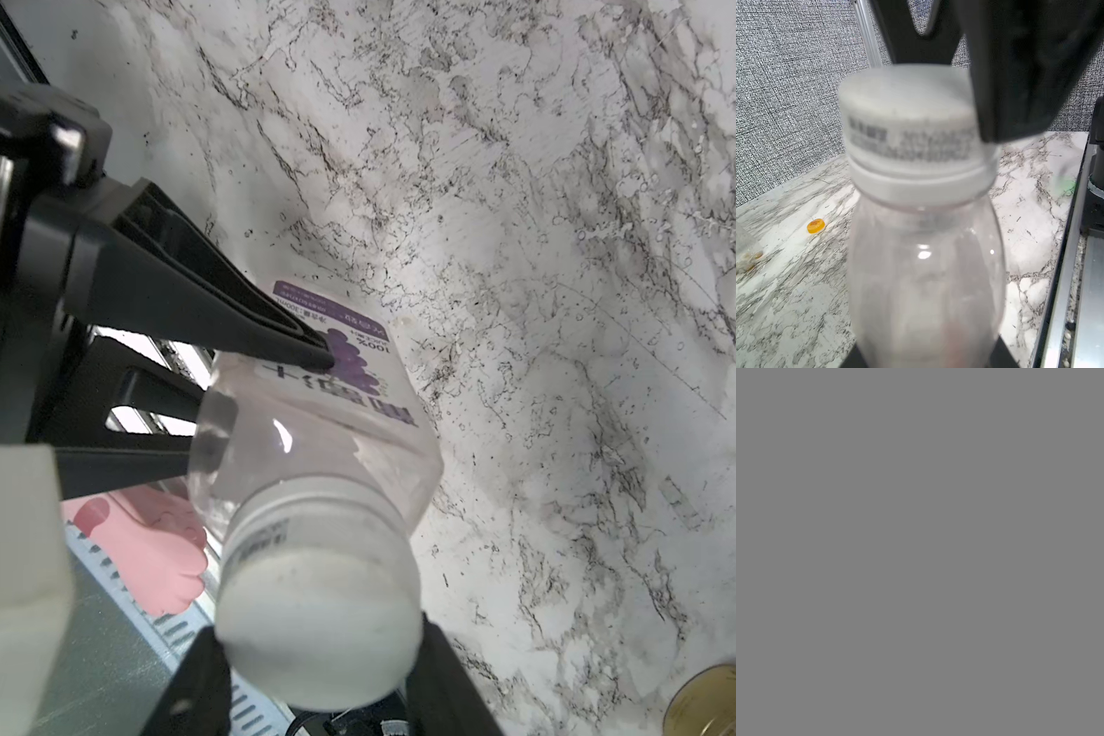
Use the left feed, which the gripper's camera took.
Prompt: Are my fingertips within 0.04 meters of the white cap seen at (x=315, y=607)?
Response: yes

